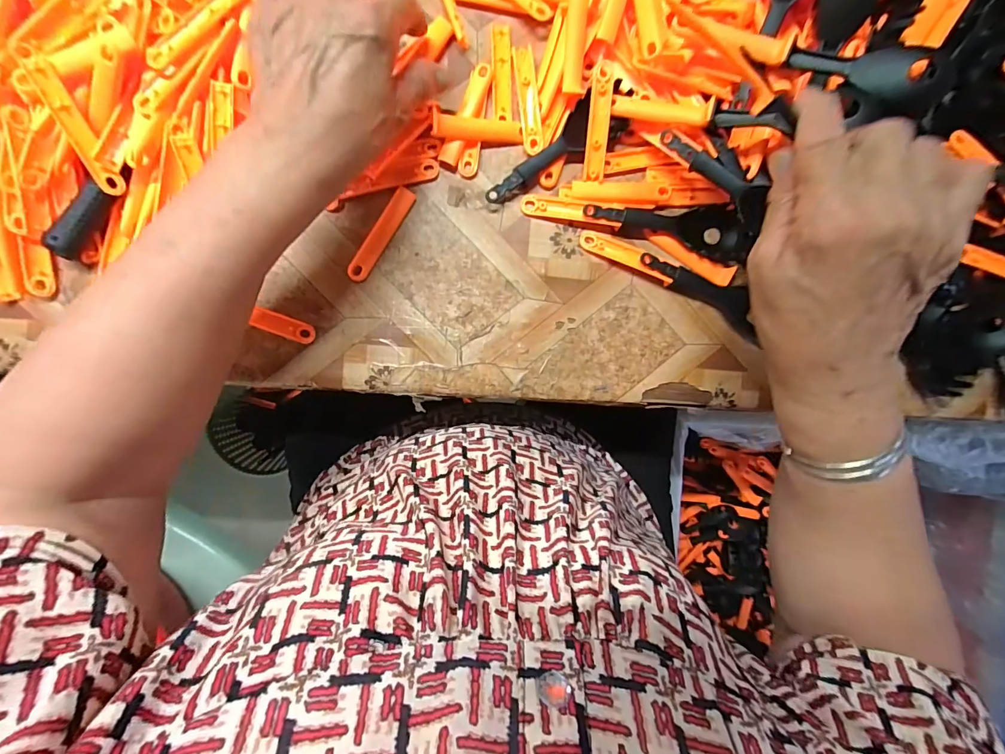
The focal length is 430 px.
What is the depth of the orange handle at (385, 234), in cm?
31.4
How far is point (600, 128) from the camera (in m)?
0.303
